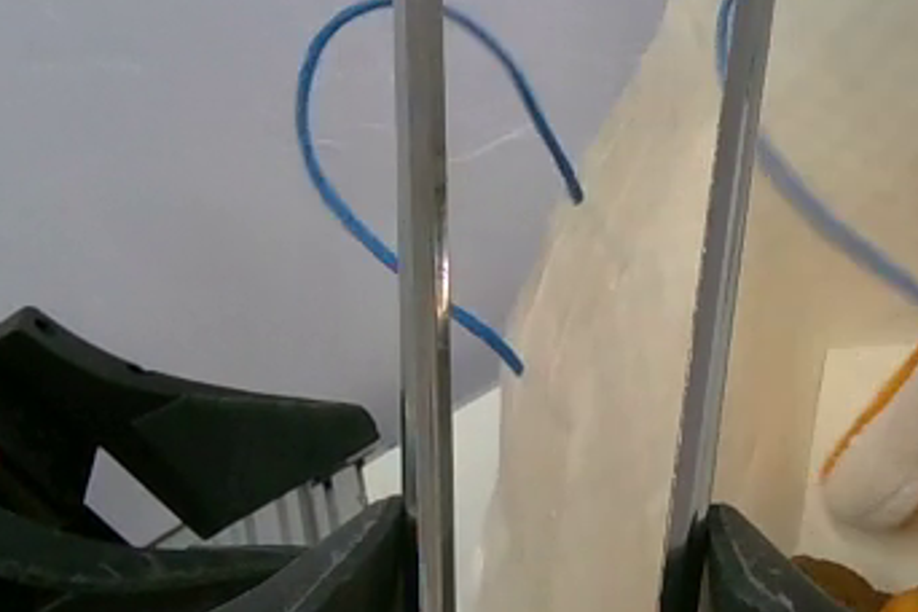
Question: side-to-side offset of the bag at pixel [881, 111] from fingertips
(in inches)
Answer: right by 4.8 in

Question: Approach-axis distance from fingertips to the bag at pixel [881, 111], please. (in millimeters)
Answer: ~293 mm

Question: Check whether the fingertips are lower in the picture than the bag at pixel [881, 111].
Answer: yes

